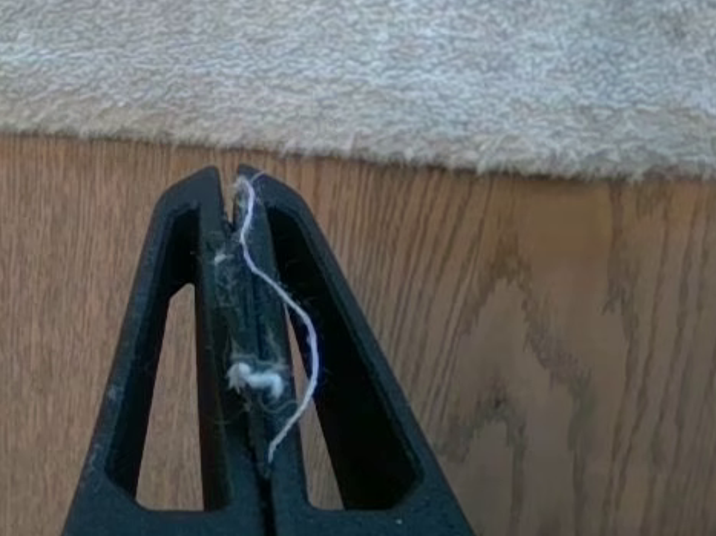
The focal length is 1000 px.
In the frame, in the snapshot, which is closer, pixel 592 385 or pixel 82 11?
pixel 82 11

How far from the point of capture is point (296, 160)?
1.465 feet

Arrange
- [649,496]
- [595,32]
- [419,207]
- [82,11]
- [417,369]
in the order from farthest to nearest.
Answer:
[649,496]
[417,369]
[419,207]
[595,32]
[82,11]

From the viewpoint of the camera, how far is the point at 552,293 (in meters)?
0.496

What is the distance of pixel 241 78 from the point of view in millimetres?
412

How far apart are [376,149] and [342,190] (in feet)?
0.118

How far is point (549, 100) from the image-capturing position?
0.430m

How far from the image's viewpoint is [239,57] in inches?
16.11

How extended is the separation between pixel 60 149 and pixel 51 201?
2.5 centimetres

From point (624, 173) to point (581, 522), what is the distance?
0.636ft

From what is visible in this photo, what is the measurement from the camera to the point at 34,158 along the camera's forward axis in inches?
16.57

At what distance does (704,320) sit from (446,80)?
187 millimetres

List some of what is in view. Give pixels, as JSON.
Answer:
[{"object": "stray white thread", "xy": [316, 357]}]

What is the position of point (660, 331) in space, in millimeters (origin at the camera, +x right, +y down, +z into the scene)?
(139, 30, 514)

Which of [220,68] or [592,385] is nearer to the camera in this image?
[220,68]

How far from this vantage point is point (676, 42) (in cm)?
43.2

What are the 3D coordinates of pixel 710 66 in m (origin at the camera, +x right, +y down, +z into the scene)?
(0.139, -0.082, 0.441)

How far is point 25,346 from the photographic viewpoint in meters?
0.459
